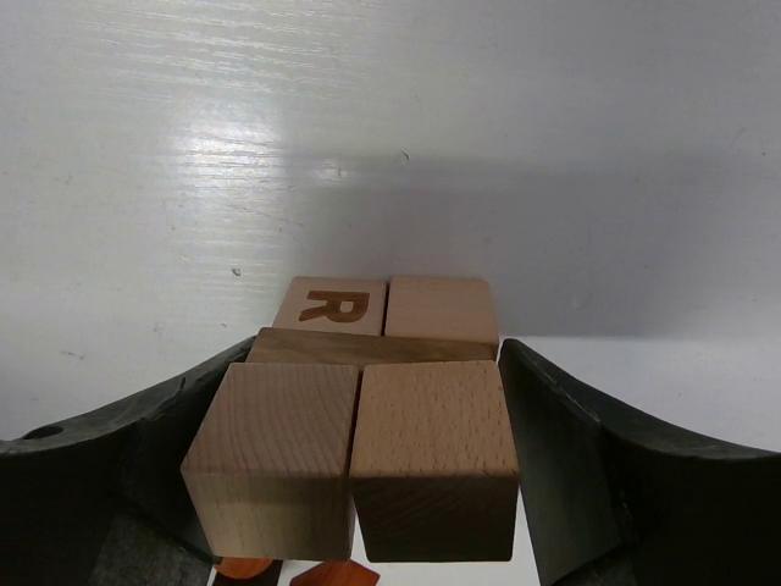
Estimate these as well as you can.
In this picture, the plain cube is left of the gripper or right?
right

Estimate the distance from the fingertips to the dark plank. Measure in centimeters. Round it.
approximately 3 centimetres

